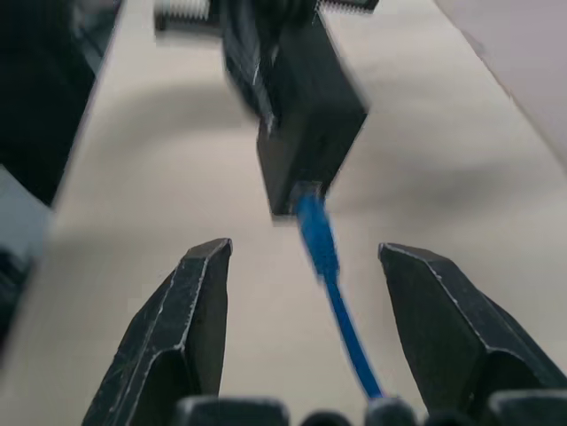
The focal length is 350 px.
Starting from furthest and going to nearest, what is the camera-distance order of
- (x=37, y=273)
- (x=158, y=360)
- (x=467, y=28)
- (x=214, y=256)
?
(x=467, y=28) > (x=37, y=273) > (x=214, y=256) > (x=158, y=360)

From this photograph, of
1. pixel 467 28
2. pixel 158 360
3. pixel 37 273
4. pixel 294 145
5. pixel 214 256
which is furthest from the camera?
pixel 467 28

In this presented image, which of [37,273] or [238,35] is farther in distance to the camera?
[37,273]

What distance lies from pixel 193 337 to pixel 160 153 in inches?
10.33

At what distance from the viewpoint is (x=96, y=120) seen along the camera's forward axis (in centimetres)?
33.4

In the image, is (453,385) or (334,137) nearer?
(453,385)

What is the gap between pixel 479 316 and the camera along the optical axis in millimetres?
64

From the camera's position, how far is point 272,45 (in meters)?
0.128

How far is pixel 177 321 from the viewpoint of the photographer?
62mm

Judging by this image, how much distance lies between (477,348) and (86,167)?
317mm

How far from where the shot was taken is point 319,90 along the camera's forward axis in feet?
0.341

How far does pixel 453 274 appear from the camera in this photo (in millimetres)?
73

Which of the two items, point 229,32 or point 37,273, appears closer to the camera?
point 229,32

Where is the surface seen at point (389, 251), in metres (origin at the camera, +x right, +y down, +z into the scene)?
(0.031, 0.011, 0.098)

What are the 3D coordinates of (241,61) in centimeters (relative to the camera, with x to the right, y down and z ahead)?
(-1.4, -5.4, 12.6)

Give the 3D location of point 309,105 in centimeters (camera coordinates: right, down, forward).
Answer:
(0.9, -3.1, 10.1)

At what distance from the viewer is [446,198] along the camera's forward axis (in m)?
0.233

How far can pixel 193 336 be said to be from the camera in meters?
0.063

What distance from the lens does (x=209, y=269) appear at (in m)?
0.076

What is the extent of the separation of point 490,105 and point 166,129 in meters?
0.277

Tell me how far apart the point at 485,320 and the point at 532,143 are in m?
0.254

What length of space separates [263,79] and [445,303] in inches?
3.60

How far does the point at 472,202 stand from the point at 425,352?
0.607 feet
